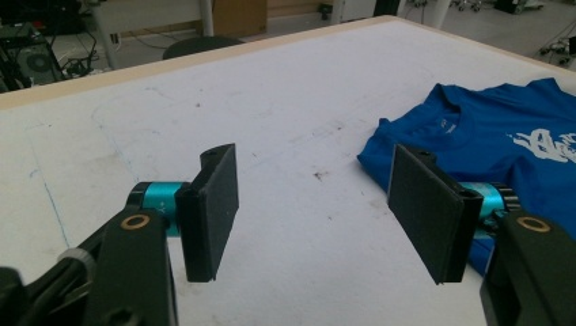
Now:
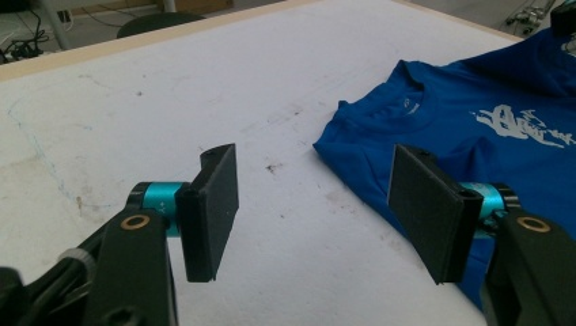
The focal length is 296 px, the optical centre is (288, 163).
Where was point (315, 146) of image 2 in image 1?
[359, 157]
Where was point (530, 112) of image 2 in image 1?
[570, 136]
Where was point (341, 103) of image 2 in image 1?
[382, 121]
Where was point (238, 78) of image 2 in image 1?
[284, 95]
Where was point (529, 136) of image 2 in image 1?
[568, 159]
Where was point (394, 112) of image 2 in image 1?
[432, 131]
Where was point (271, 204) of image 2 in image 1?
[319, 206]
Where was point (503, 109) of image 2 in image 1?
[541, 133]
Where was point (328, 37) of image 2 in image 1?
[366, 61]
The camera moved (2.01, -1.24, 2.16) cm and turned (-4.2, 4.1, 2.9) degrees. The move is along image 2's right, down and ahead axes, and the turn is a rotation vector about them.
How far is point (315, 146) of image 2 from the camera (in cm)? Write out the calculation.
Match in image 1: (359, 157)
Lens distortion: small
Without the rotation = (359, 157) rotated by (4.2, -4.1, -2.9) degrees = (336, 132)
Parallax in x = 336 - 315 = 21 px
Pixels from centre = 336 - 288 = 48 px
Depth = (focal length * move right - pixels from centre * move ahead) / parallax = (296 * 2.01 - 48 * 2.16) / 21 = (594.96 - 103.68) / 21 = 491.28 / 21 = 23.4 cm
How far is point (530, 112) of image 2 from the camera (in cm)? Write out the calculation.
Match in image 1: (570, 136)
Lens distortion: small
Without the rotation = (570, 136) rotated by (4.2, -4.1, -2.9) degrees = (533, 103)
Parallax in y = 103 - 112 = -9 px, too small to triangulate
Depth ≈ 31.2 cm
